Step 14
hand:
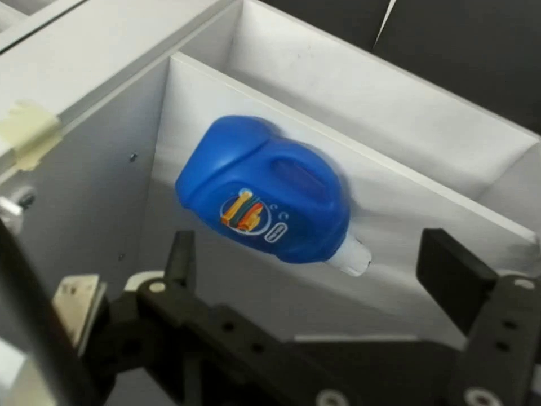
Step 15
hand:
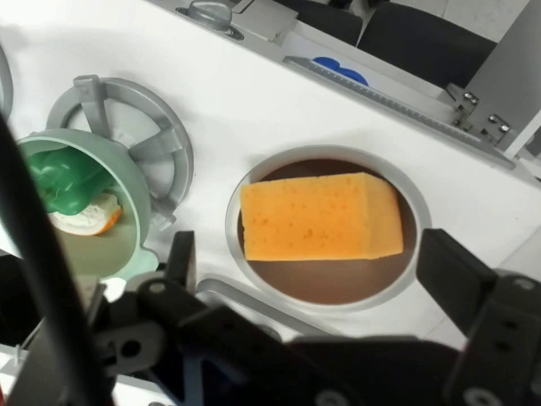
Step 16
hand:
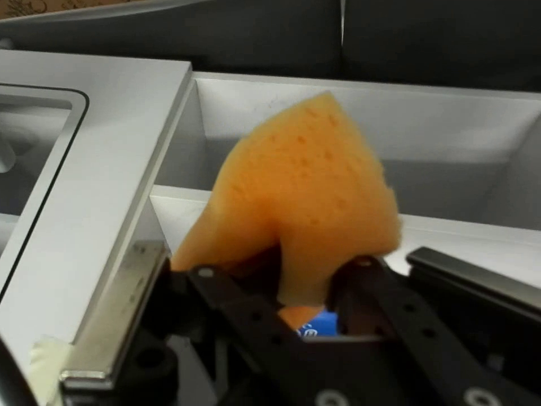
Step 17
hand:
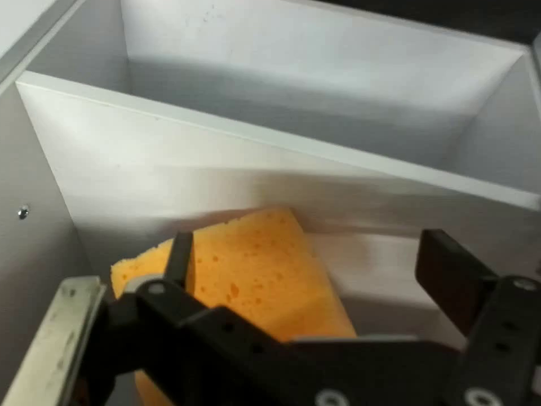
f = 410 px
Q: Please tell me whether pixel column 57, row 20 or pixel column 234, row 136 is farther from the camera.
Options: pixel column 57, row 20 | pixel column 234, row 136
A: pixel column 57, row 20
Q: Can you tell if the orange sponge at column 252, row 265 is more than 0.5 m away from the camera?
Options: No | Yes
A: No
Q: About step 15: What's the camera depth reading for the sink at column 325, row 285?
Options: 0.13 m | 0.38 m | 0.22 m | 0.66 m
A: 0.38 m
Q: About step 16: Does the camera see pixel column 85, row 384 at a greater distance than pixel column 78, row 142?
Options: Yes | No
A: No
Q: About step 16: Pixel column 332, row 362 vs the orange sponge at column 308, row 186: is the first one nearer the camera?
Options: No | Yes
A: Yes
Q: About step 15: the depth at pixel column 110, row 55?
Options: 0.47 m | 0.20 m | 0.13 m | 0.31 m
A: 0.31 m
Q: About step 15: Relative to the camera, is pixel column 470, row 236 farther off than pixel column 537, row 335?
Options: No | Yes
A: Yes
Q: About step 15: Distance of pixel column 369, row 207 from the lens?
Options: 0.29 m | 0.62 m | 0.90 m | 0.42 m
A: 0.29 m
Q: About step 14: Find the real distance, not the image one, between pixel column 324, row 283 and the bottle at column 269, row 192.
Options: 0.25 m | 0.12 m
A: 0.12 m
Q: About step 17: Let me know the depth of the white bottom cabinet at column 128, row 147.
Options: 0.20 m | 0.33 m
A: 0.20 m
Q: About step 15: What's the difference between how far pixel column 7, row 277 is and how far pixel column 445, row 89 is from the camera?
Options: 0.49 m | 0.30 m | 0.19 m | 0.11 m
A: 0.49 m
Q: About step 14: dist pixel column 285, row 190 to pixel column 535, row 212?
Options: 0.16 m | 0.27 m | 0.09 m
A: 0.16 m
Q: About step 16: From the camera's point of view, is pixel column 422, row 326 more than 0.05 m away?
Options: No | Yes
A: Yes
